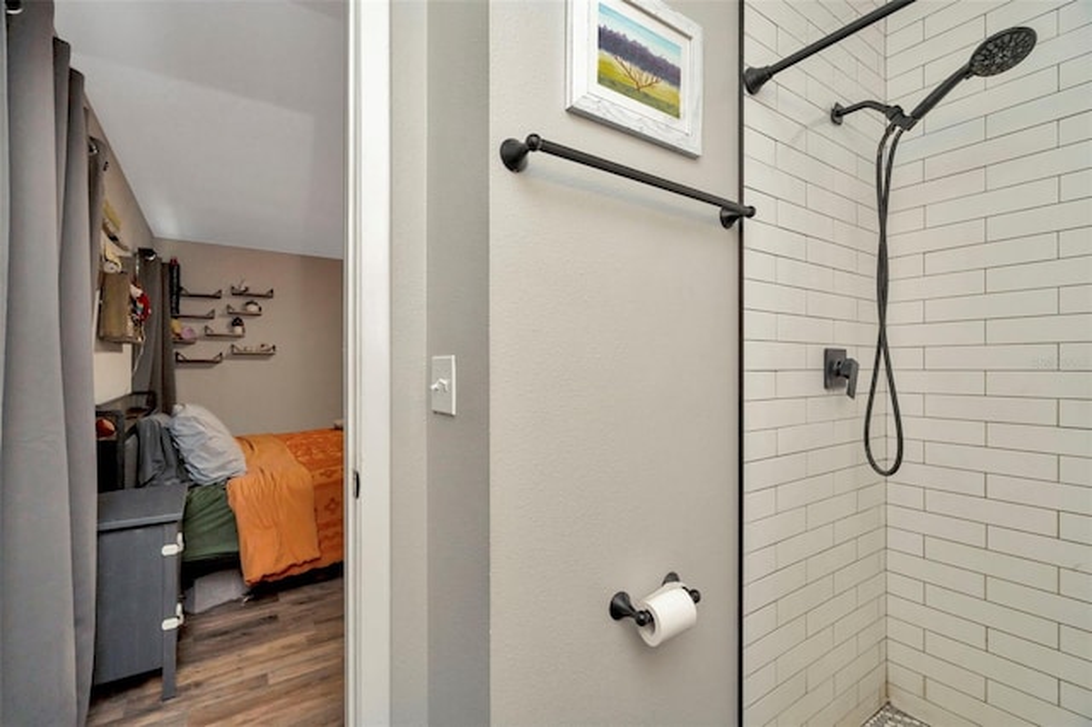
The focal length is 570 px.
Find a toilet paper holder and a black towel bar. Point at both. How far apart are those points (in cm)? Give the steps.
Toilet paper holder: pixel (644, 616), depth ≈ 114.7 cm
Black towel bar: pixel (540, 144), depth ≈ 99.7 cm
Difference in the image plane ≈ 92.3 cm
Depth difference = 114.7 - 99.7 = 15.0 cm
Straight-line distance = sqrt(difference in the image plane^2 + depth difference^2) = sqrt(92.3^2 + 15.0^2) = 93.5 cm
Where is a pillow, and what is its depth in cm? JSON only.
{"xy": [205, 444], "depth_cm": 292.8}
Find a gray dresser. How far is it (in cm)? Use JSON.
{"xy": [139, 582], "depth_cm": 213.6}
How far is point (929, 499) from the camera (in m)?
1.823
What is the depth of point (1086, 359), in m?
1.532
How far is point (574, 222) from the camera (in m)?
1.135
